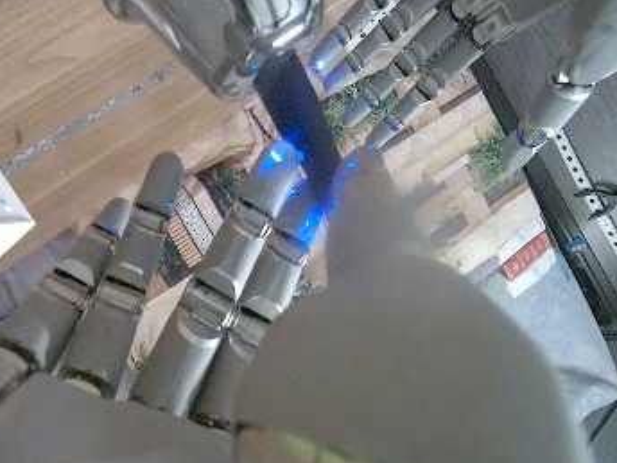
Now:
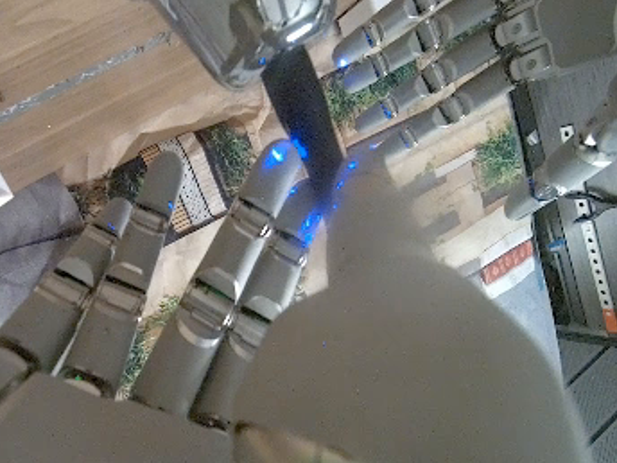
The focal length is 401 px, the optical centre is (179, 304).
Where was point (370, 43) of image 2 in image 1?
[341, 43]
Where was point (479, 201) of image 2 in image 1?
[483, 201]
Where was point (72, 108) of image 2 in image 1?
[82, 153]
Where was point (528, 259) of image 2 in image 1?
[547, 251]
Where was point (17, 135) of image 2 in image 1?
[35, 182]
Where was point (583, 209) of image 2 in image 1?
[595, 205]
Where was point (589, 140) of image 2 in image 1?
[562, 78]
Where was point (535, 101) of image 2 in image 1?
[520, 112]
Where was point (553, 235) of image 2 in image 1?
[570, 235]
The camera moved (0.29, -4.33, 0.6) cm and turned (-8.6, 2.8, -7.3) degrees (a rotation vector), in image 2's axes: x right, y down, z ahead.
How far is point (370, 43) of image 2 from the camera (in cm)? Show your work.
Same point in image 1: (341, 43)
Lens distortion: small, but non-square pixels can throw off triangulation
Estimated depth ≈ 25.8 cm
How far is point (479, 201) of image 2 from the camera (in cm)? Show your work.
Same point in image 1: (483, 201)
Lens distortion: small, but non-square pixels can throw off triangulation
Estimated depth ≈ 73.7 cm
